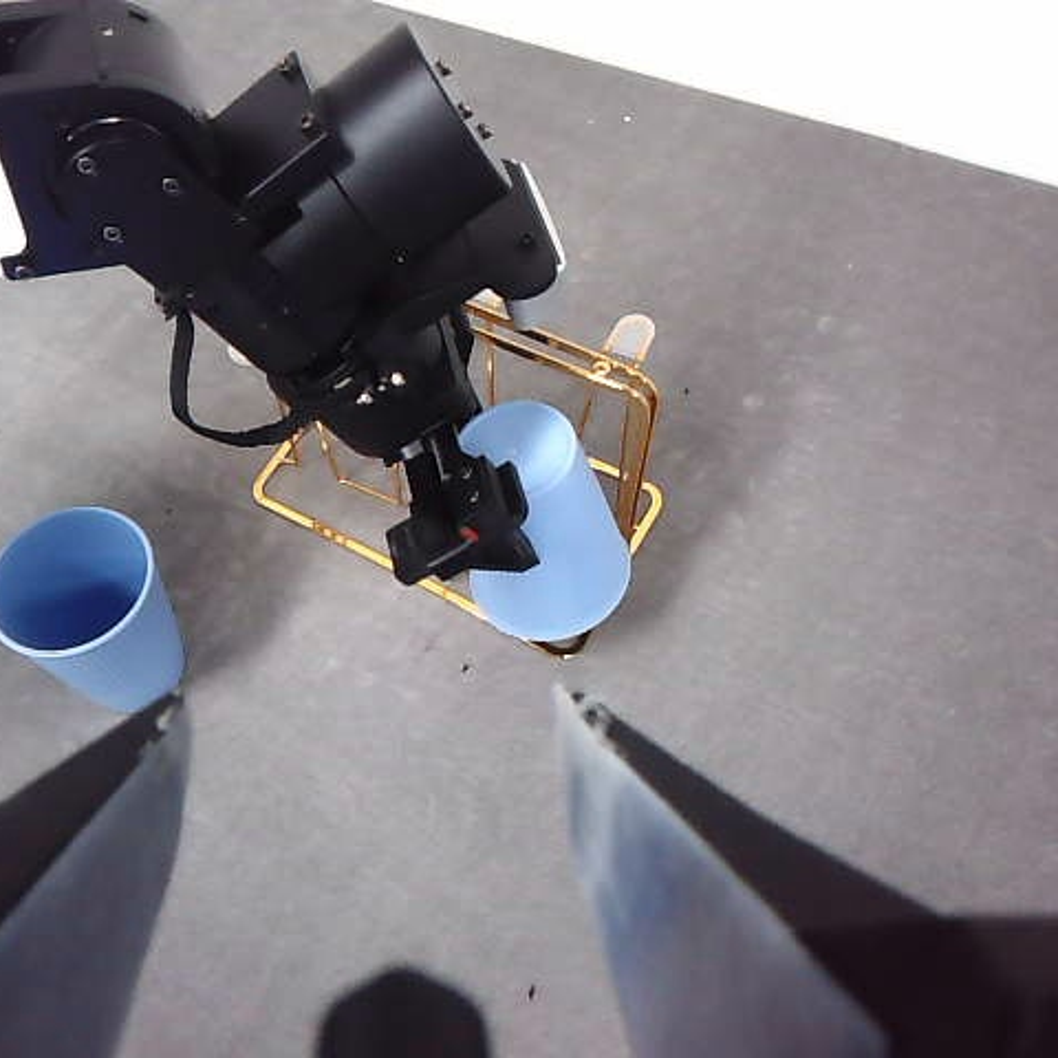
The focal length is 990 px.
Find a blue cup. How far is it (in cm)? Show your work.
Pixel: (76, 600)
Endpoints: (9, 545), (184, 656)
Span in pixels = sqrt((184 - 9)**2 + (656 - 545)**2) = 207 px
Actual span ~ 10.9 cm
Distance from the camera = focal length * actual span / span in pixels = 990 * 10.9 / 207 = 52.1 cm
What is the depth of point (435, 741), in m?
0.533
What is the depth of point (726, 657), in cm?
54.3
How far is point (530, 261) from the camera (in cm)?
33.2
